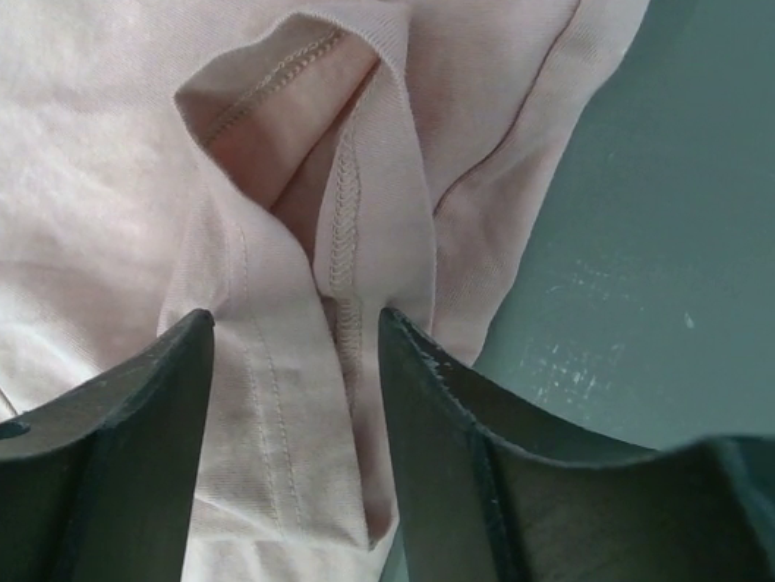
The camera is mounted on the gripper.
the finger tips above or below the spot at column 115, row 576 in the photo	above
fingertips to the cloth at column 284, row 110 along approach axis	1.3 inches
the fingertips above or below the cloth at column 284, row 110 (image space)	below
